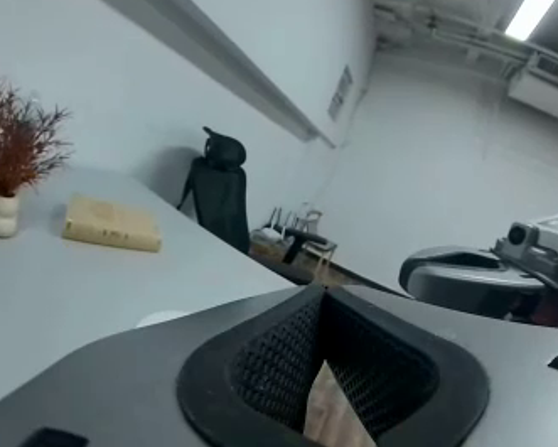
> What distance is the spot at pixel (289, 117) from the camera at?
Approximately 1.94 m.
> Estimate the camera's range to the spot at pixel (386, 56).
Approximately 2.56 m.
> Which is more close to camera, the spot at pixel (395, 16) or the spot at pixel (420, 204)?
The spot at pixel (395, 16).
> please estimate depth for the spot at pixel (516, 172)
Approximately 2.13 m.
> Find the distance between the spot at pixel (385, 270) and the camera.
Approximately 2.87 m.
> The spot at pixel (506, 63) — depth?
Approximately 1.80 m.
